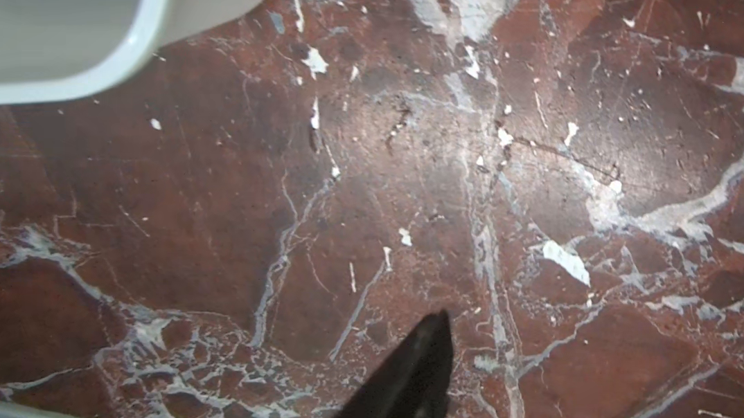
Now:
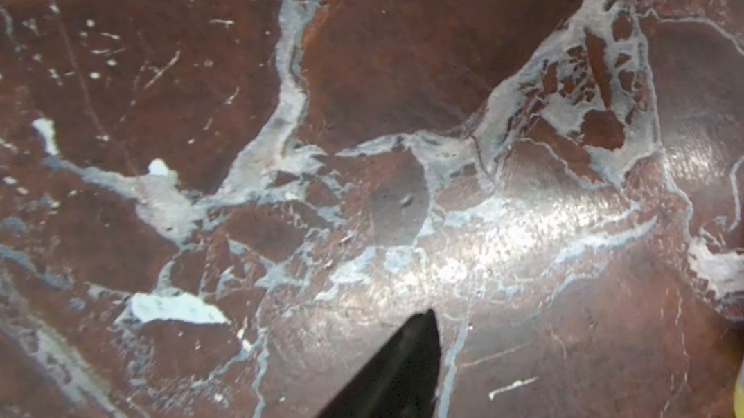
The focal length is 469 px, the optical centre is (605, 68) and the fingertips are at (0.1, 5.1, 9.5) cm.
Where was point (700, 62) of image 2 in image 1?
out of view
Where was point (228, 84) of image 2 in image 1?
[688, 167]
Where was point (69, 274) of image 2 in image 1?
[525, 209]
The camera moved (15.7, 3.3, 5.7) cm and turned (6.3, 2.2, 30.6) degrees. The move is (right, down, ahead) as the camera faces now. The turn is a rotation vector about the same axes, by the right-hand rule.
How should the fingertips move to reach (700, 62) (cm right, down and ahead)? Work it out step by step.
In image 1: out of view, so can't triangulate
Depth ≈ 14.8 cm
Right of the camera = (x - centre x) · depth / focal length = (700 - 605) · 14.8 / 469 = 3.0 cm
Down from the camera = (y - centre y) · depth / focal length = (62 - 68) · 14.8 / 469 = -0.2 cm
Offset = (right, down, depth) - fingertips = (3.0, -0.2, 14.8) - (0.1, 5.1, 9.5) = (2.9, -5.3, 5.3) cm
Is that point where the fingertips would close? no
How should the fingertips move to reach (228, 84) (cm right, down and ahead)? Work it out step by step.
In image 1: (688, 167)
Lens distortion: small
Corrected for the turn = (688, 167) rotated by (-6.3, -2.2, -30.6) degrees = (725, 166)
Parallax in x = 725 - 228 = 497 px
Pixels from centre = 725 - 605 = 120 px
Depth = (focal length · move right - pixels from centre · move ahead) / parallax = (469 · 15.7 - 120 · 5.7) / 497 = (7363.3 - 684) / 497 = 6679.3 / 497 = 13.4 cm
Right of the camera = (x - centre x) · depth / focal length = (228 - 605) · 13.4 / 469 = -10.8 cm
Down from the camera = (y - centre y) · depth / focal length = (84 - 68) · 13.4 / 469 = 0.5 cm
Offset = (right, down, depth) - fingertips = (-10.8, 0.5, 13.4) - (0.1, 5.1, 9.5) = (-10.9, -4.6, 3.9) cm
Is that point where the fingertips would close? no
